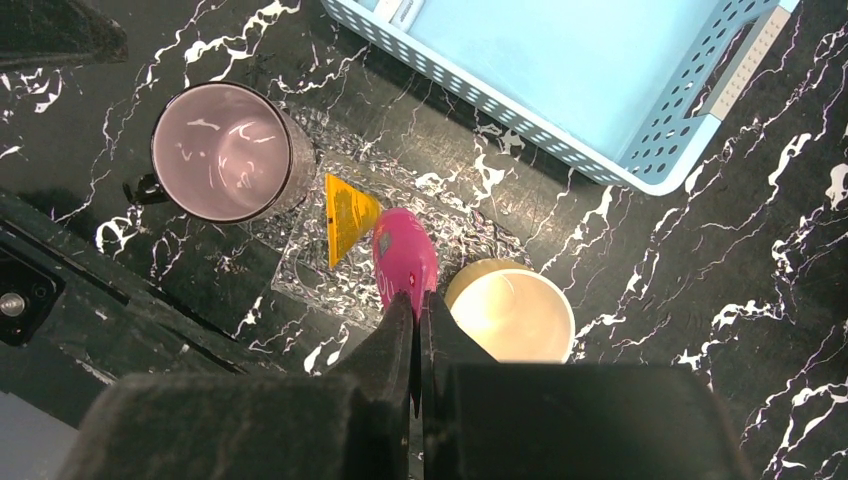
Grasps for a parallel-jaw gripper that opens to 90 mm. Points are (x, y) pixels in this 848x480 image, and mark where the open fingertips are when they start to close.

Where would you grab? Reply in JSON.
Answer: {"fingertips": [[153, 275], [153, 321]]}

